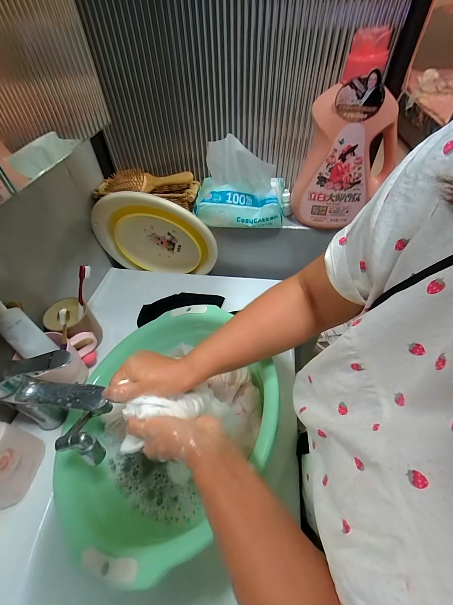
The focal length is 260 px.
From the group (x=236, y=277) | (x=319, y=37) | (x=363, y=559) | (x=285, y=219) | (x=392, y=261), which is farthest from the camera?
(x=236, y=277)

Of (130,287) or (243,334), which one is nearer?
(243,334)

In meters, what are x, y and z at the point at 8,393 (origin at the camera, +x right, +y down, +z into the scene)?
(-0.293, 0.121, 0.354)

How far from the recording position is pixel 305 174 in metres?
0.552

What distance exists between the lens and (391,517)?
15.6 cm

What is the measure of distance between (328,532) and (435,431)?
10.9 centimetres

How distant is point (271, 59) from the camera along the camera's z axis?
0.461 m

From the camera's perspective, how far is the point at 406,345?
0.631 feet

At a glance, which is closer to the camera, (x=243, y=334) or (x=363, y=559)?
(x=363, y=559)

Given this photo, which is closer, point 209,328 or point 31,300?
point 209,328

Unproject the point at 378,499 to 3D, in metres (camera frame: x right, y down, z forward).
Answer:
(0.098, 0.126, 0.170)

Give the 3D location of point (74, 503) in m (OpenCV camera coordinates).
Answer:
(-0.220, 0.290, 0.382)

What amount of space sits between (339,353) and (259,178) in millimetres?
444

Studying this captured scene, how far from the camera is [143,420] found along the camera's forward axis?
0.285m

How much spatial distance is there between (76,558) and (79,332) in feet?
1.049

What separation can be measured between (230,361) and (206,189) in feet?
1.429

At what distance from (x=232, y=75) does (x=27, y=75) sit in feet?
2.763

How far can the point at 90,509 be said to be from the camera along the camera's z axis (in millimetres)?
385

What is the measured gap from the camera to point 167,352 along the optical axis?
0.560 metres

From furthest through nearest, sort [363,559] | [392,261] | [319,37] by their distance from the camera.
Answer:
1. [319,37]
2. [392,261]
3. [363,559]

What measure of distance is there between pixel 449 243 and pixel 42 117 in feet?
5.163

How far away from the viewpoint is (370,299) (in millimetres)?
259

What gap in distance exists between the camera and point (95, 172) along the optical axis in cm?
64.5
